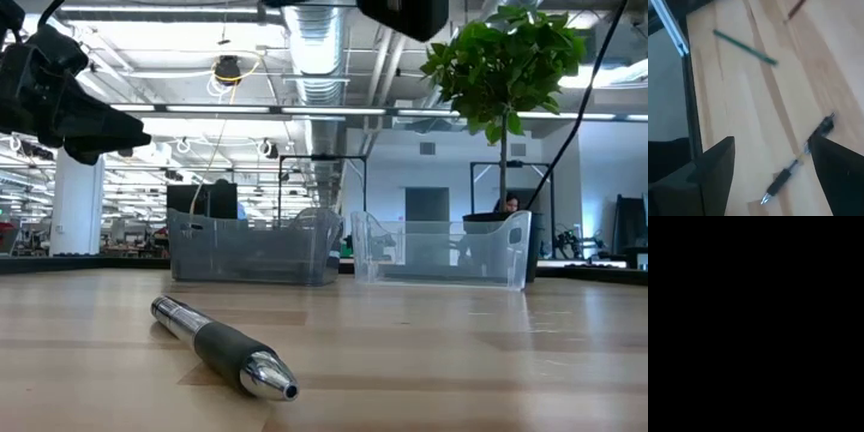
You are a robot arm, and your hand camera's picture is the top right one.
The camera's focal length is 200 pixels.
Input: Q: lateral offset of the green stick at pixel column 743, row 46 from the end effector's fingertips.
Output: left 3.1 centimetres
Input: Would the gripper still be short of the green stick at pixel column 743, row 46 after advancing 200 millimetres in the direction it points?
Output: yes
